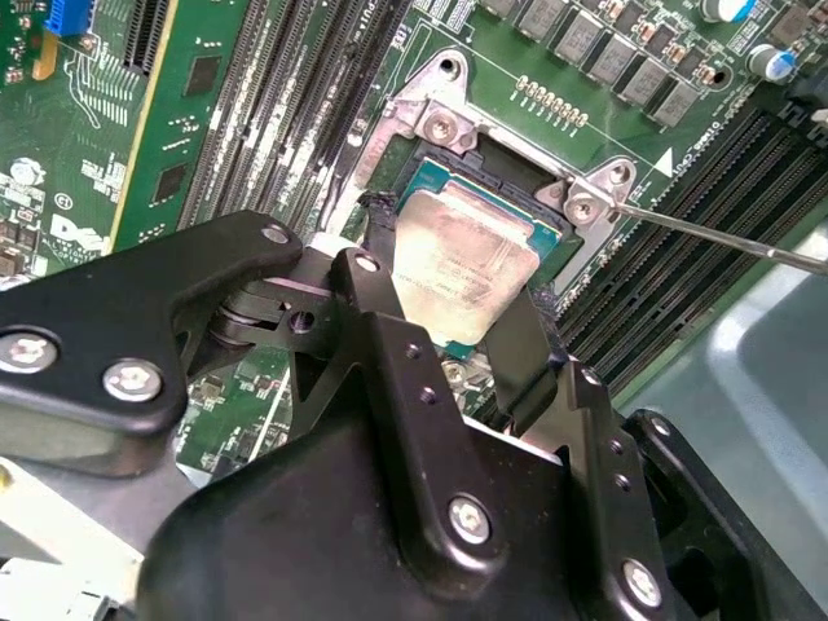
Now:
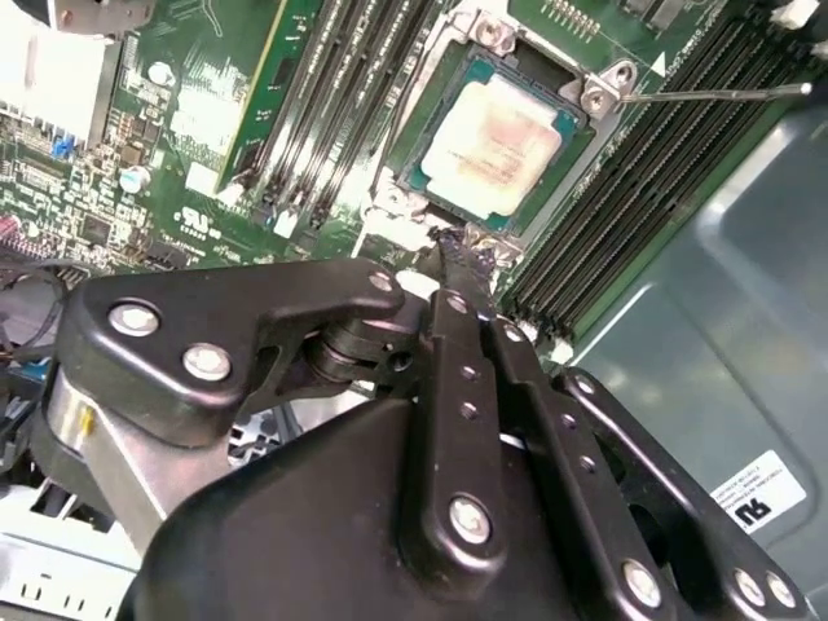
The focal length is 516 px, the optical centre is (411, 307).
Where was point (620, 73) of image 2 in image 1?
[614, 172]
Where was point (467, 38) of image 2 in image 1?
[414, 133]
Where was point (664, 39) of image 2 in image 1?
[671, 133]
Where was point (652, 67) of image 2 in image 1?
[656, 166]
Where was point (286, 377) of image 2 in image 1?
on the gripper
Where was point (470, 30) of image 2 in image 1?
[416, 125]
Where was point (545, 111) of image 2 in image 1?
[517, 226]
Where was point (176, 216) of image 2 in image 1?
hidden
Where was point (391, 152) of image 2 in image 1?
hidden
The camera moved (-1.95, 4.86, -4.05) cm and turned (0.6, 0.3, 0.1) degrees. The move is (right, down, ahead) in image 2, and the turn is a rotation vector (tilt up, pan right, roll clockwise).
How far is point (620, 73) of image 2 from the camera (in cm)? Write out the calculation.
Match in image 1: (614, 172)
Lens distortion: small
With the camera's turn undone = (614, 172) rotated by (-0.6, -0.3, -0.1) degrees = (610, 178)
Parallax in y = 178 - 73 = 105 px
Pixels from centre = 178 - 307 = -129 px
Depth = (focal length * move down - pixels from centre * move ahead) / parallax = (516 * 4.86 - (-129) * (-4.05)) / 105 = (2507.76 - 522.45) / 105 = 1985.31 / 105 = 18.9 cm
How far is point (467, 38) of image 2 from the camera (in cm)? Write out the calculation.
Match in image 1: (414, 133)
Lens distortion: small
With the camera's turn undone = (414, 133) rotated by (-0.6, -0.3, -0.1) degrees = (411, 139)
Parallax in y = 139 - 38 = 101 px
Pixels from centre = 139 - 307 = -168 px
Depth = (focal length * move down - pixels from centre * move ahead) / parallax = (516 * 4.86 - (-168) * (-4.05)) / 101 = (2507.76 - 680.4) / 101 = 1827.36 / 101 = 18.1 cm
